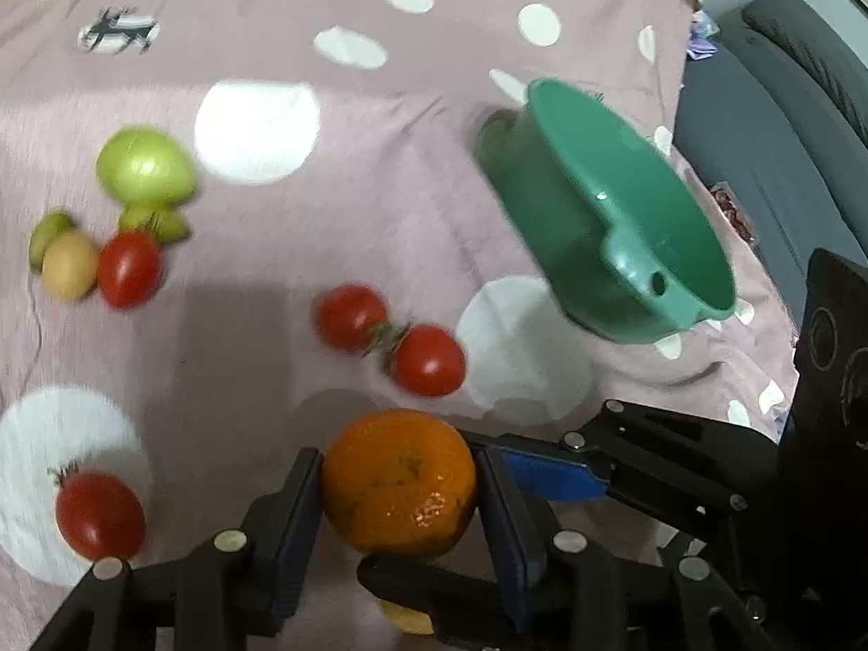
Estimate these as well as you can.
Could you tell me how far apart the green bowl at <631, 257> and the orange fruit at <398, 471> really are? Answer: 15.2 cm
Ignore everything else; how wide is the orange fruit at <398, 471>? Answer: 3.9 cm
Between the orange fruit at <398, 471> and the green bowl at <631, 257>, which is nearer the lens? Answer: the orange fruit
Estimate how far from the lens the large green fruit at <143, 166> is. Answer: 14.2 cm
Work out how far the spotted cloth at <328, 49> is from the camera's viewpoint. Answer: 28.4 cm
